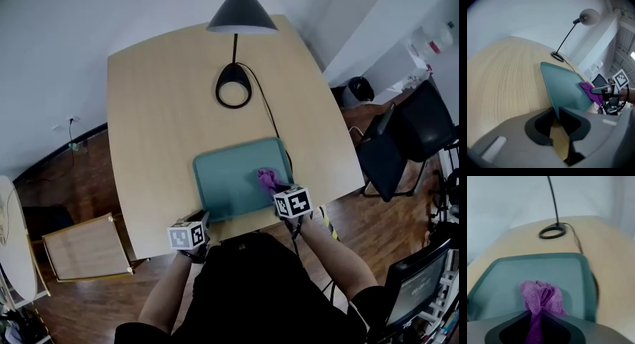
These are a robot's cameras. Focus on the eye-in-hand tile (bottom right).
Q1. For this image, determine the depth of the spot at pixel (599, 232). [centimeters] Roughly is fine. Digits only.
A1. 34

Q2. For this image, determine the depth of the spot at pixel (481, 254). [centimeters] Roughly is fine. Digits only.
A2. 38

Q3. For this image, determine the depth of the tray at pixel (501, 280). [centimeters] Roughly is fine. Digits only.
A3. 18

